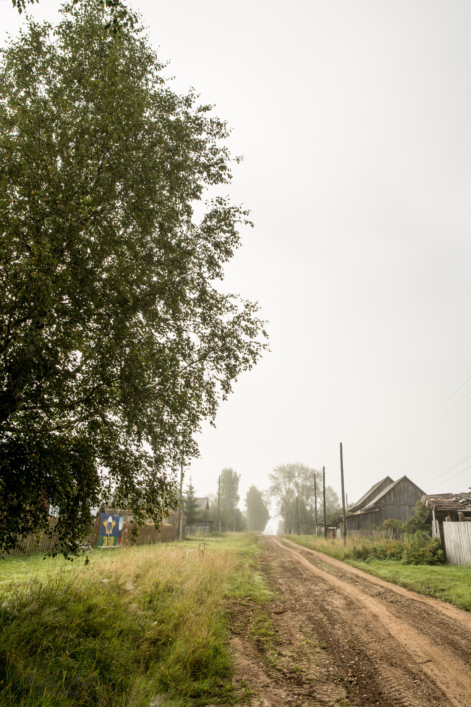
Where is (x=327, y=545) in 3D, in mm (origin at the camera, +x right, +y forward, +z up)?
(6989, 27047, -14523)

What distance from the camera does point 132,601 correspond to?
734cm

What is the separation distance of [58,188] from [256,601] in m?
10.7

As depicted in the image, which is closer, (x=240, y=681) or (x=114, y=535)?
(x=240, y=681)

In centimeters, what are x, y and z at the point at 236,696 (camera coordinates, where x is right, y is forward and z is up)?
(2, 460, -442)

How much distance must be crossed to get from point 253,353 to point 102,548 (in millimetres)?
17600

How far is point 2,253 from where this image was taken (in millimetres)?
4660

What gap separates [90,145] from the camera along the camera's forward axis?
6480mm

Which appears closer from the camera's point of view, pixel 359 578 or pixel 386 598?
pixel 386 598

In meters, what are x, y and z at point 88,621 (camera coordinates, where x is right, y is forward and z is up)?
(-2.35, 5.70, -4.26)

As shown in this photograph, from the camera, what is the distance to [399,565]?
55.8 feet

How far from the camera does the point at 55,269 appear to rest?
497 centimetres

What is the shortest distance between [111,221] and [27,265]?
122 inches

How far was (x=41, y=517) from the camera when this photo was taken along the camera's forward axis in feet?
16.9

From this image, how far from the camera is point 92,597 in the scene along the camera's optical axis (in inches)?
255

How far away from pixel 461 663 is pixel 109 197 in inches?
381

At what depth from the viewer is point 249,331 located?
28.7ft

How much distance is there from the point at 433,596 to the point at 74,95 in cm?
1583

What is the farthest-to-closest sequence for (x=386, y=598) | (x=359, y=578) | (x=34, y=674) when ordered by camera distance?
(x=359, y=578) → (x=386, y=598) → (x=34, y=674)

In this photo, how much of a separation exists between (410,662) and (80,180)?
9470mm

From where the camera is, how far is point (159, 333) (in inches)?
313

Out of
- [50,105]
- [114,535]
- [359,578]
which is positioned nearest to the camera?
[50,105]

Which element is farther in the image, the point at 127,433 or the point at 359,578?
the point at 359,578
